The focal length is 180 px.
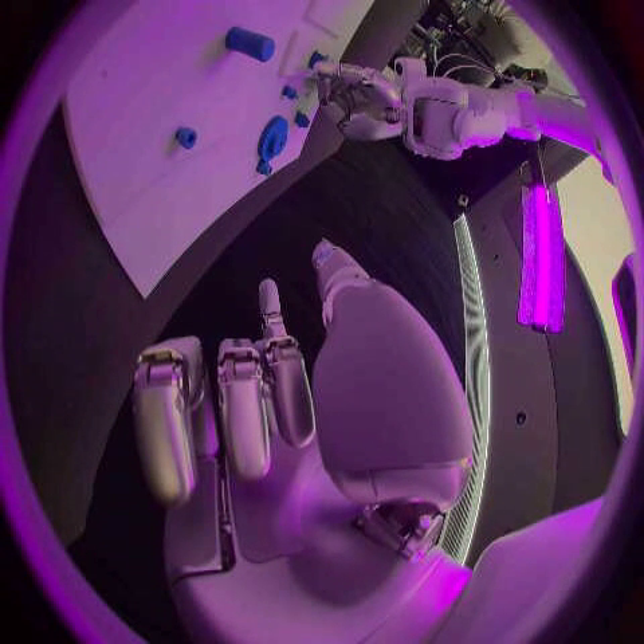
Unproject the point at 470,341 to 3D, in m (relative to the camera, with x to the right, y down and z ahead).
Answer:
(1.260, 0.135, 1.166)

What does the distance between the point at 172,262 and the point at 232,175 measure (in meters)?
0.125

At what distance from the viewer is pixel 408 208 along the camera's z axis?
137.3 cm

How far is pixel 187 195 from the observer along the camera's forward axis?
0.149 m

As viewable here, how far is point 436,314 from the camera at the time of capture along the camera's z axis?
1092 millimetres

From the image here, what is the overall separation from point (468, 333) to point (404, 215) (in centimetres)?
96.4

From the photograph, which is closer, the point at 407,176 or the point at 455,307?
the point at 455,307

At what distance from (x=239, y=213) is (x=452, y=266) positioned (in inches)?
75.53

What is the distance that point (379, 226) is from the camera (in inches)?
42.38

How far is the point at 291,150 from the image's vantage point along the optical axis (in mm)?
314

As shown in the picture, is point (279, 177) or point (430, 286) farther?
point (430, 286)

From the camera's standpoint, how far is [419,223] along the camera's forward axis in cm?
138.1

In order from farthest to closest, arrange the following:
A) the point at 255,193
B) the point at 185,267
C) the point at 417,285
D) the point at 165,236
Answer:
the point at 417,285 > the point at 255,193 > the point at 185,267 > the point at 165,236

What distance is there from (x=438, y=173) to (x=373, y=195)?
1827 millimetres

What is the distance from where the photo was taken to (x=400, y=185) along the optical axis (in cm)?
146.3

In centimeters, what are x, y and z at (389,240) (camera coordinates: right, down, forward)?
(47.5, -41.8, 107.9)

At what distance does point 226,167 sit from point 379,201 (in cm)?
126.9

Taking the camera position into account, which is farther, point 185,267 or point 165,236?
point 185,267

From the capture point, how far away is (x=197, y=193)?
6.49 inches

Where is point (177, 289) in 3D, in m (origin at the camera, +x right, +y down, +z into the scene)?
(-0.223, -0.041, 0.239)

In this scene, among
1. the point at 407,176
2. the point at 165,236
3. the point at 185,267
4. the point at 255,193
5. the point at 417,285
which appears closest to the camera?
the point at 165,236

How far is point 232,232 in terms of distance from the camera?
12.83 inches

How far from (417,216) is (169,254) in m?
1.812
